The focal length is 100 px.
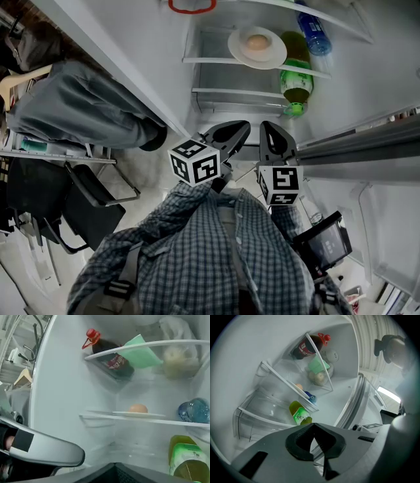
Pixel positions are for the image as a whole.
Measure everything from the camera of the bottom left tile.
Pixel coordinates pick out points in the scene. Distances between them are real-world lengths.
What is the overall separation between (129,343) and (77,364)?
0.580 feet

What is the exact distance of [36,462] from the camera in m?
0.068

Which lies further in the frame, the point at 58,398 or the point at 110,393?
the point at 110,393

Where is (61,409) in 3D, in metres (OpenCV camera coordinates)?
(-0.125, 0.028, 0.273)

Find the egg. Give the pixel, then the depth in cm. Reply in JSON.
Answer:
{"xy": [137, 409], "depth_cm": 25.5}

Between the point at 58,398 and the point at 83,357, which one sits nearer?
the point at 58,398

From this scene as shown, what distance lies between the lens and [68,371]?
0.972ft

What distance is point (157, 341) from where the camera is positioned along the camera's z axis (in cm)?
22.1

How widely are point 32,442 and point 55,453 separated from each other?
25 millimetres

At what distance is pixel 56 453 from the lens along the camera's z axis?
8.1 centimetres

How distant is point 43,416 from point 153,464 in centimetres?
51.8

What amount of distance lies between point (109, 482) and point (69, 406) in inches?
10.00

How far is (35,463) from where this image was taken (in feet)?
0.220

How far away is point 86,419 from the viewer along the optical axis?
35.5cm

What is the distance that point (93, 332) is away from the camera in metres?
0.284

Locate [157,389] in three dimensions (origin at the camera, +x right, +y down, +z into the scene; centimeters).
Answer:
(26.7, -5.8, 46.0)

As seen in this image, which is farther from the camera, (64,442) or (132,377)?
(132,377)

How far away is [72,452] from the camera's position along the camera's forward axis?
8.9 centimetres

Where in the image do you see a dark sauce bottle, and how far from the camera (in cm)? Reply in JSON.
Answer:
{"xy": [109, 356], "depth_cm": 34.6}
